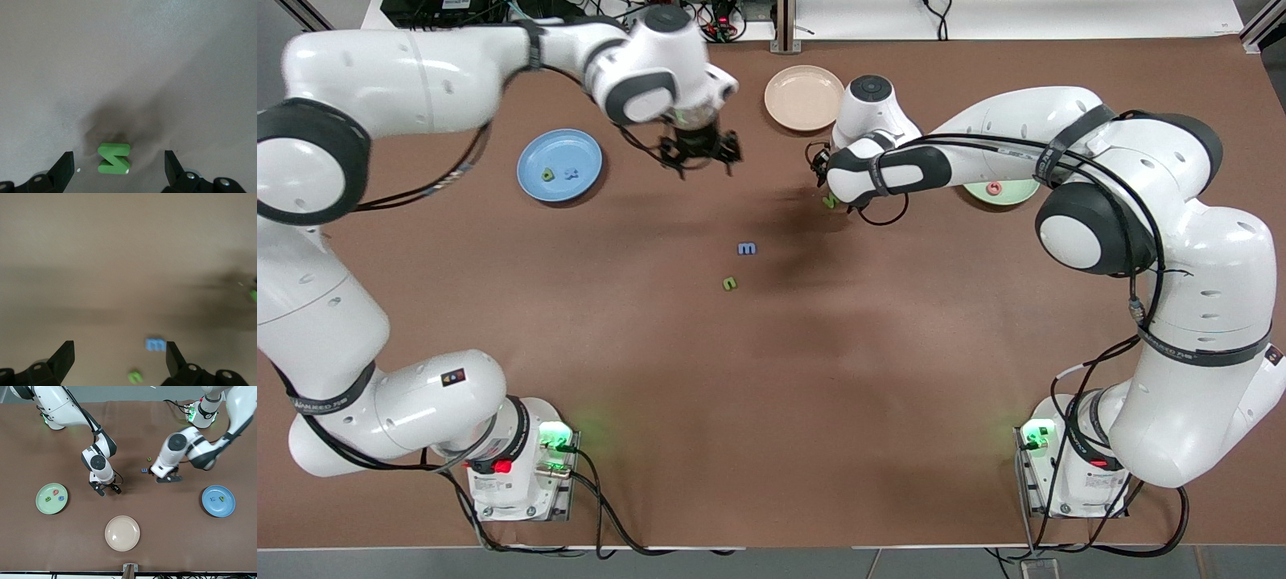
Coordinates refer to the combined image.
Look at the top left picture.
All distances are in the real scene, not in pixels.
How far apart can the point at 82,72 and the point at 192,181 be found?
127 millimetres

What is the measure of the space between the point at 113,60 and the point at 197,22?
3.23 inches

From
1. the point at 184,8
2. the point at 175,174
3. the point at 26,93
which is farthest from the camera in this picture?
the point at 26,93

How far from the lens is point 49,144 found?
167 millimetres

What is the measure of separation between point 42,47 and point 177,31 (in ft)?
0.421

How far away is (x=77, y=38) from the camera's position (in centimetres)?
14.6

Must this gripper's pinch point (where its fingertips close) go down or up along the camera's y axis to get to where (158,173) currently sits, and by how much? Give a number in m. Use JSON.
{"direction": "down", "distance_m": 0.021}

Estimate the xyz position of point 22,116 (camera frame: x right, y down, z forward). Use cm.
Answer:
(-11.3, 2.0, 16.3)

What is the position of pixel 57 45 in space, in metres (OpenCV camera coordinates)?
(-0.069, -0.050, 0.148)

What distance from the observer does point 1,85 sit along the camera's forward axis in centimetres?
15.9

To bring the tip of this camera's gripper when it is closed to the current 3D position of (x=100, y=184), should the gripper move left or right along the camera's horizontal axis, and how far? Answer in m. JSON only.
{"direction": "left", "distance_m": 0.021}

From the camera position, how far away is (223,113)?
14.8 centimetres

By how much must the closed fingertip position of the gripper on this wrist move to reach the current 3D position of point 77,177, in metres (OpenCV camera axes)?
(-0.046, 0.030, 0.008)

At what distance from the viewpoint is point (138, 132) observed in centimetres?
15.7

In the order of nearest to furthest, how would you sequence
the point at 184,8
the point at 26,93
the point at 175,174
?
the point at 175,174 → the point at 184,8 → the point at 26,93

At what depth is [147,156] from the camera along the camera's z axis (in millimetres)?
161

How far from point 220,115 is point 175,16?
101mm

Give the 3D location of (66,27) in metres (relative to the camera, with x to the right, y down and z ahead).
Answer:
(-0.059, -0.065, 0.145)

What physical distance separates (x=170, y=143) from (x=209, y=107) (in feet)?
0.171

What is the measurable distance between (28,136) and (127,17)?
0.525 feet

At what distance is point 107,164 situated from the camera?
0.515 feet

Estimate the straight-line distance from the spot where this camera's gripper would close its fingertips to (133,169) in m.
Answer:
0.023

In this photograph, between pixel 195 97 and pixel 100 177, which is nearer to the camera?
pixel 195 97

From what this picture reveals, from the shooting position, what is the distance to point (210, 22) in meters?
0.136

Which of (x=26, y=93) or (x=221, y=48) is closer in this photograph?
(x=221, y=48)

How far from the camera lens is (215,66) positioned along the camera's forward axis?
0.141 meters
